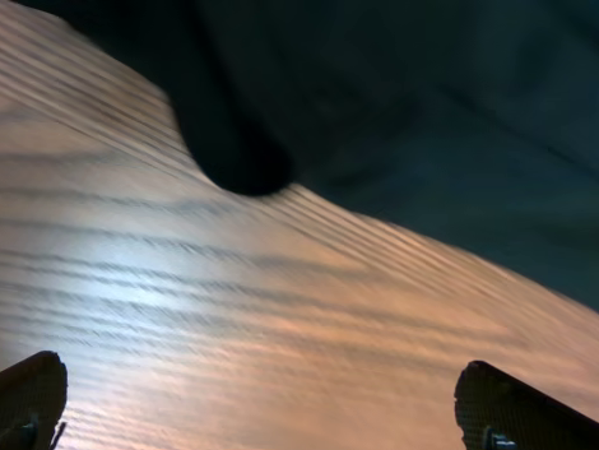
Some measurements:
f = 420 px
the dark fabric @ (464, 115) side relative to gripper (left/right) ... right
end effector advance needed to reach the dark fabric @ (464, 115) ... 9.7cm
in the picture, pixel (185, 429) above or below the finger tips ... below
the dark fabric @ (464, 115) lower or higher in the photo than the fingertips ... higher
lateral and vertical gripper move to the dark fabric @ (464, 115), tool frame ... right 8.0cm; up 4.1cm
